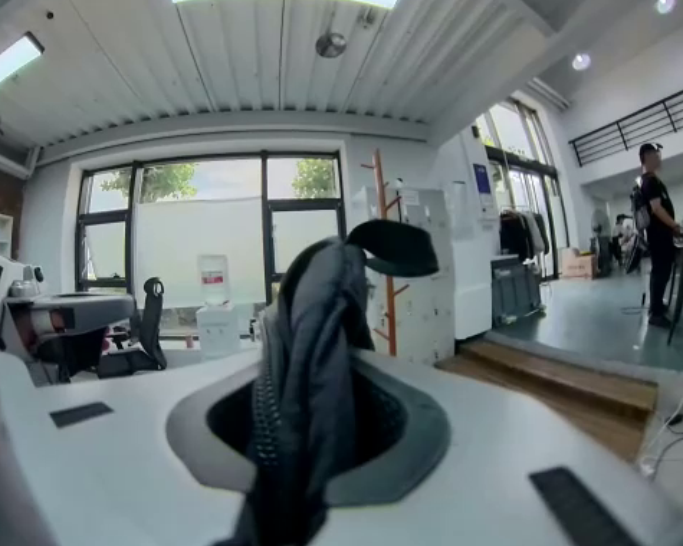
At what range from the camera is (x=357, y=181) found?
2.319 meters

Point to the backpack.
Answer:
(319, 288)

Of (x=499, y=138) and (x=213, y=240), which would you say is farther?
(x=499, y=138)

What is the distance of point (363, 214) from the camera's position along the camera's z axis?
6.557 ft

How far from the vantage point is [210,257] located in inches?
67.24

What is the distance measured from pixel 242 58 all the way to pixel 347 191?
5.606ft

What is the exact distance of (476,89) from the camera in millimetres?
1596

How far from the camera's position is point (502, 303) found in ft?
7.756

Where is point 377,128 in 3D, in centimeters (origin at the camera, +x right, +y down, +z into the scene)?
(47.3, -172.1, 226.3)

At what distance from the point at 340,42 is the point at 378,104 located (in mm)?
1346

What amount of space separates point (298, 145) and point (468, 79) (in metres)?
2.060

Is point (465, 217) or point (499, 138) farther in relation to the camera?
point (499, 138)

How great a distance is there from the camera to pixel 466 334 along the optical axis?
219.1 centimetres

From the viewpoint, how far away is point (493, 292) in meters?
2.323

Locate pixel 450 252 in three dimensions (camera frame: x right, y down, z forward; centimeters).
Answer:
(113.5, -19.2, 215.6)

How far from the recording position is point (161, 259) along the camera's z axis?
6.642 feet

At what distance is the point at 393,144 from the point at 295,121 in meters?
1.269

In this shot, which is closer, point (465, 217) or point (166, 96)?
point (166, 96)
